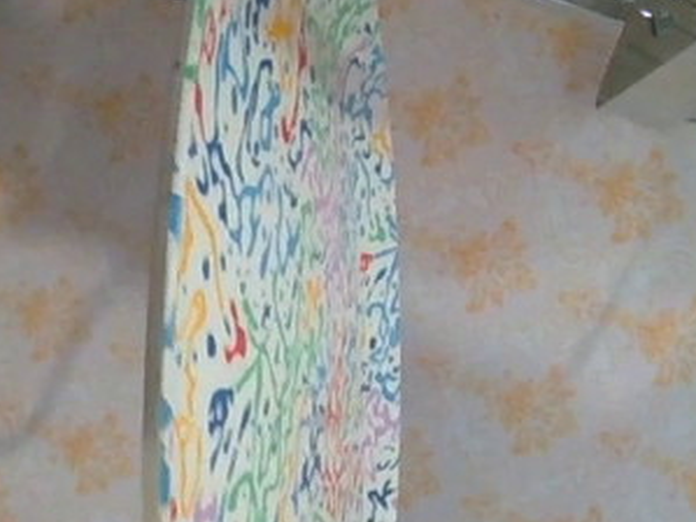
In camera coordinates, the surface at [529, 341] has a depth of 23 inches.
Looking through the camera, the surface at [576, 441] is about 23 inches away.
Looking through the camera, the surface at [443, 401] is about 23 inches away.
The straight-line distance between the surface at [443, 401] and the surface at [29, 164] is 12 inches.
